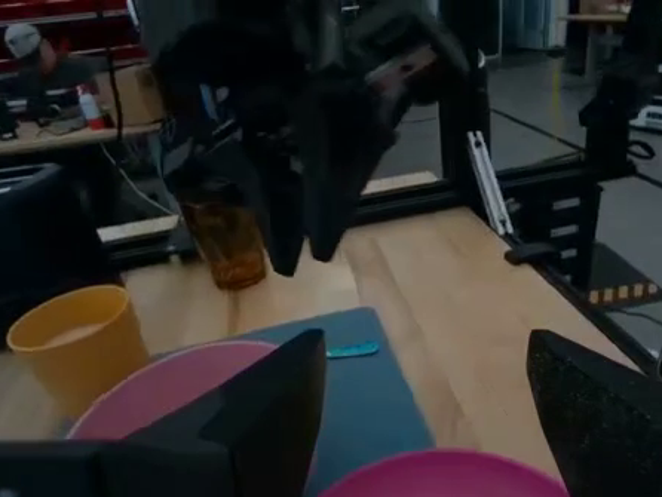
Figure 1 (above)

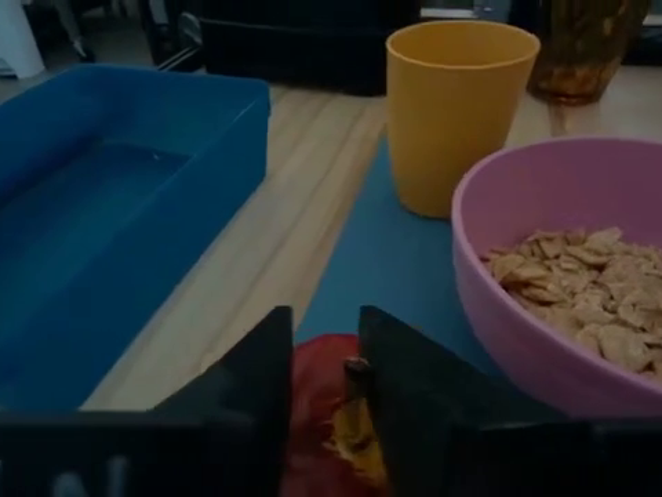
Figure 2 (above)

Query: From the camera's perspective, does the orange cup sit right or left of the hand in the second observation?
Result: Right
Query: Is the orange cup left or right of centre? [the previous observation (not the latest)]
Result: Left
